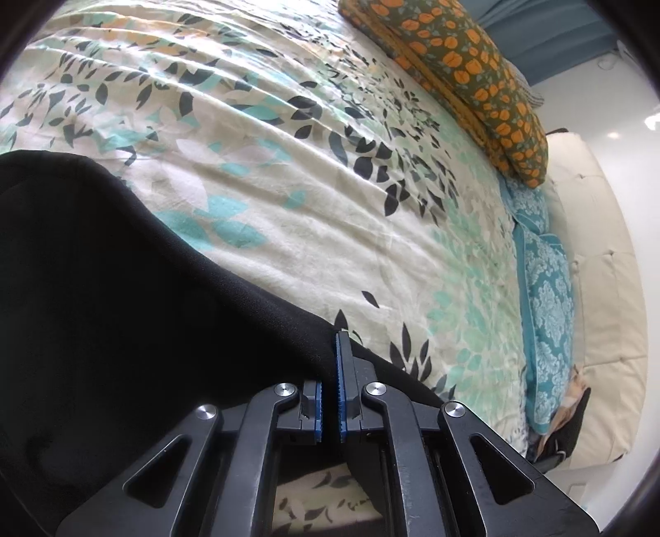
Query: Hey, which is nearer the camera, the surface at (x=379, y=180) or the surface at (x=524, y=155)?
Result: It looks like the surface at (x=379, y=180) is nearer.
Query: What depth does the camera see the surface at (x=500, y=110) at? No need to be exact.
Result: 518 millimetres from the camera.
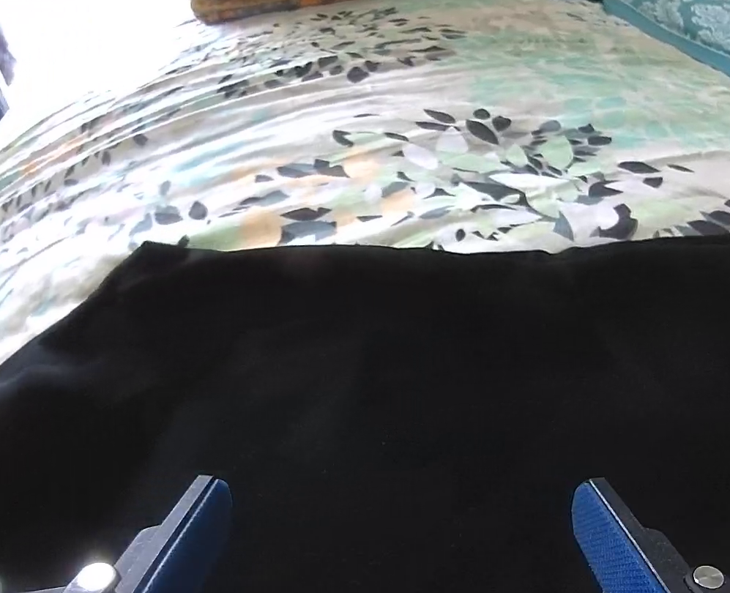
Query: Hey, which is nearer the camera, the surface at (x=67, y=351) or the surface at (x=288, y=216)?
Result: It looks like the surface at (x=67, y=351) is nearer.
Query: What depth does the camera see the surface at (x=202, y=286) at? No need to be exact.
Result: 210 millimetres from the camera.
